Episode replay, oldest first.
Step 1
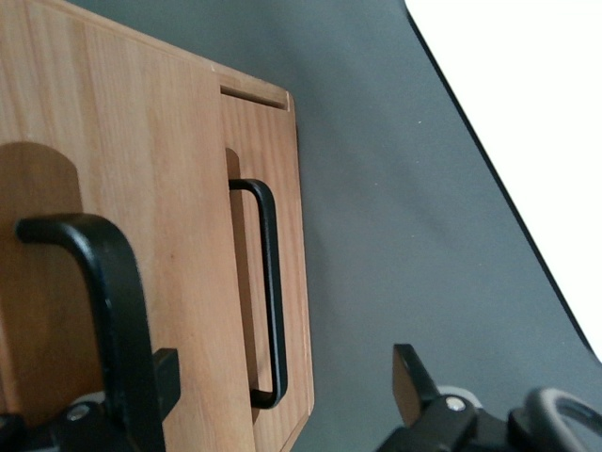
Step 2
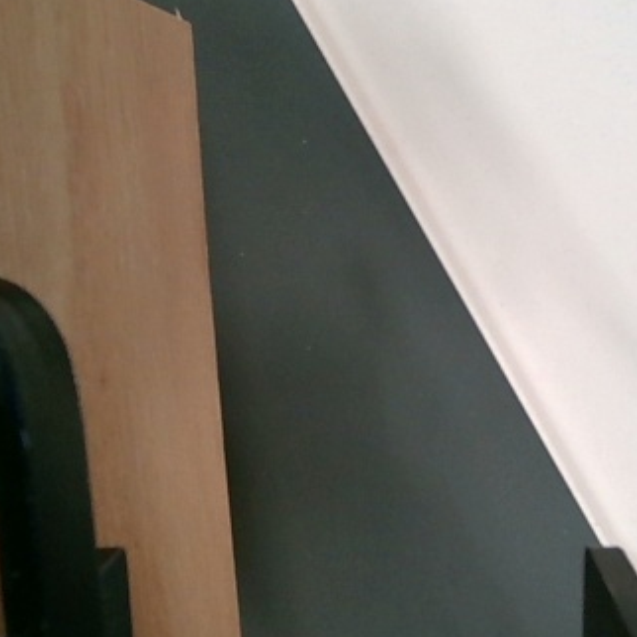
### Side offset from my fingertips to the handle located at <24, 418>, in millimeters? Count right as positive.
-39

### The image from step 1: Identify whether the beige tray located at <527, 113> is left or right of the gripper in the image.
right

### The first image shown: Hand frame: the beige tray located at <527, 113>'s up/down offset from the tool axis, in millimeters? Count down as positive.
-125

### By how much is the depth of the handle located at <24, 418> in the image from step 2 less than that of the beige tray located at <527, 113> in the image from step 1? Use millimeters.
184

